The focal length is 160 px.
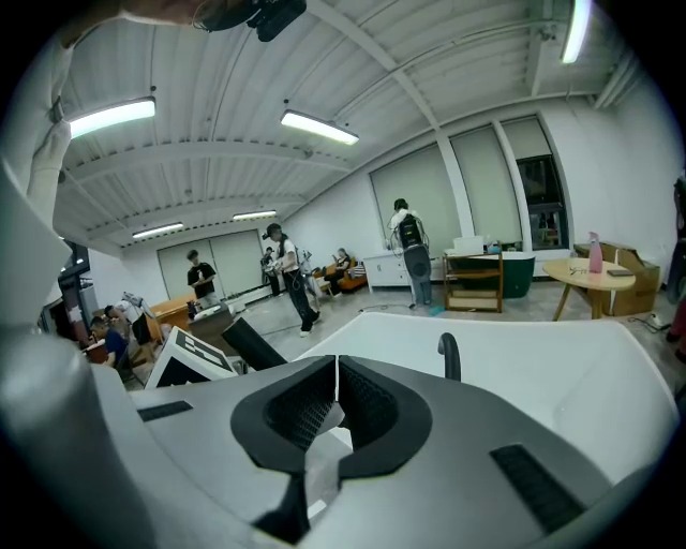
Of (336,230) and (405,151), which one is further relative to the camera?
(336,230)

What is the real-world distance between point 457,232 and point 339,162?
2639mm

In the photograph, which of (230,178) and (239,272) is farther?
(239,272)

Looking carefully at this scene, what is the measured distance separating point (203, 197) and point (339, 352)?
401.9 cm

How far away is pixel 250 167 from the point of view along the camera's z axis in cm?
237.4

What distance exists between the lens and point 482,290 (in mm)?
1698

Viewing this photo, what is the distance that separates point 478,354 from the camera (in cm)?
61.4

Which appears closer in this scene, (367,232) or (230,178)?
(230,178)

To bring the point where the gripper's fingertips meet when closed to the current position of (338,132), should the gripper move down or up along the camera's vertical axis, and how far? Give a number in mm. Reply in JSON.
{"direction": "up", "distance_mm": 1914}

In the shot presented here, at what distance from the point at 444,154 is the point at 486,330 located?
2990mm

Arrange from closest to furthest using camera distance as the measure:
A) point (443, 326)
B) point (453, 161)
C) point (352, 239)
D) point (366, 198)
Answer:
1. point (443, 326)
2. point (453, 161)
3. point (366, 198)
4. point (352, 239)

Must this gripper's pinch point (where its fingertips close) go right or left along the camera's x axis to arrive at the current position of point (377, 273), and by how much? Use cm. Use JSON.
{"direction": "right", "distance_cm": 72.7}

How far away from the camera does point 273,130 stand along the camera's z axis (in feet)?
5.527

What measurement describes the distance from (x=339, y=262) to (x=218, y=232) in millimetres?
3938

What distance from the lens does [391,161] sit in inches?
110.01

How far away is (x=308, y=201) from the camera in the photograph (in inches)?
169.76

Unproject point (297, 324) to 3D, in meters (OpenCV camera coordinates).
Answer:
(-0.752, 0.820, 2.669)

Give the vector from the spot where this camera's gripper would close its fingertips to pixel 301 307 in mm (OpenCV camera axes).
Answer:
(-568, 393, 2188)

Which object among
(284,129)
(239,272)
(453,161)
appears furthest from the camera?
(239,272)

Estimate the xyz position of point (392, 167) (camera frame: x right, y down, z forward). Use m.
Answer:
(1.057, -2.237, 2.896)

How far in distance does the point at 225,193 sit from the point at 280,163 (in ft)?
4.821

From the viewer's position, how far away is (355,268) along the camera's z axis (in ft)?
11.796

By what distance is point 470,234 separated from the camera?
2255 mm

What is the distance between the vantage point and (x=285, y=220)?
219.11 inches

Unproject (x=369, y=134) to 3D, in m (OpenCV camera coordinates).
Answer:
(0.477, -2.435, 2.243)

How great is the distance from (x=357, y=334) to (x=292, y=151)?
282.6cm

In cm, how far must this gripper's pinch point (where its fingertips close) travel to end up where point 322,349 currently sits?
81.6
